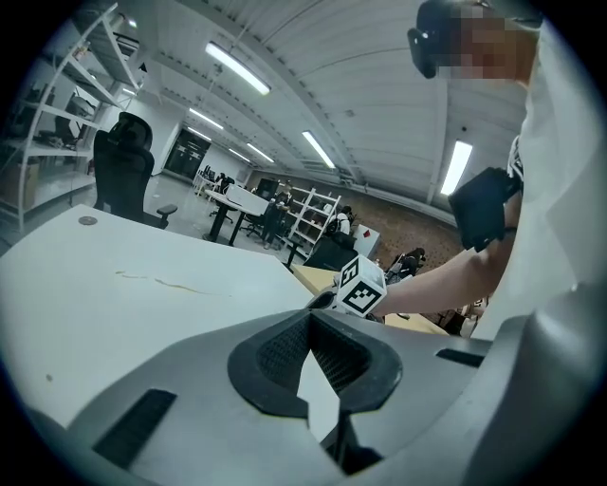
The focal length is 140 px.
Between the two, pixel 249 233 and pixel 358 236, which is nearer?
pixel 358 236

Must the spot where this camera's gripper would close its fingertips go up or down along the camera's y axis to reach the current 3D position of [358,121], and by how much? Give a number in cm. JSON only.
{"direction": "up", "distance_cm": 205.8}

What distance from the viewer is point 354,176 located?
138.17 inches

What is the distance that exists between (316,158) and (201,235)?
3706 millimetres

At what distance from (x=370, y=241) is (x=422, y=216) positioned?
1.53 metres

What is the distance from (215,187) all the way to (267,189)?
232.4 cm

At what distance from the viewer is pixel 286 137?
3.49m

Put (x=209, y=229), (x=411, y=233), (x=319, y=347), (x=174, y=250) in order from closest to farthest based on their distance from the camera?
1. (x=319, y=347)
2. (x=174, y=250)
3. (x=209, y=229)
4. (x=411, y=233)

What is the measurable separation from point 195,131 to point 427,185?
7.52 metres

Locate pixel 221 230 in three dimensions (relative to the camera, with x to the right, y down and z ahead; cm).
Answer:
(-183.5, -23.5, 282.2)

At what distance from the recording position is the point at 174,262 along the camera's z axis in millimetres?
274

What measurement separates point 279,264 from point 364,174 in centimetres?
381.0

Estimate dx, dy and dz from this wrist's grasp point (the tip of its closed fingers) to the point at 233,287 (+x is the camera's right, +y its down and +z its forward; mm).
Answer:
(-192, 63, 220)

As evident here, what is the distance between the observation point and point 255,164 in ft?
16.77

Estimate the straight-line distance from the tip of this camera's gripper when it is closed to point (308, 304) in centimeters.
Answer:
25.3

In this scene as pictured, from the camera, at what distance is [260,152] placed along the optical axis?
4.48 meters

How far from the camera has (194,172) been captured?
14.959 ft

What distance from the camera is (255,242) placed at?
3219 millimetres

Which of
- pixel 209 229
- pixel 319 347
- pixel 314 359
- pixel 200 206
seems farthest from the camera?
pixel 200 206

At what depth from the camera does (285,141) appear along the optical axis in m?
3.68

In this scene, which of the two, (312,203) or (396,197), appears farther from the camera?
(312,203)

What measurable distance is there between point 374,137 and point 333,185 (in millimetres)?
2339

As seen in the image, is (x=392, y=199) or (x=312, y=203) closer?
(x=392, y=199)

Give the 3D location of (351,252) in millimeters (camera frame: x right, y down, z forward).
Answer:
(497, 132, 1544)

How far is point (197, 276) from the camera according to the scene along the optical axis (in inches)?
11.25

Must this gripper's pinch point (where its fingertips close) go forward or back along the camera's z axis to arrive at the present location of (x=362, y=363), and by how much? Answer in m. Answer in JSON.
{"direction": "back", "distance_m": 0.053}

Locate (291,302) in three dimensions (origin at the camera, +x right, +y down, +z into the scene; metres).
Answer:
(-0.044, 0.181, 0.402)
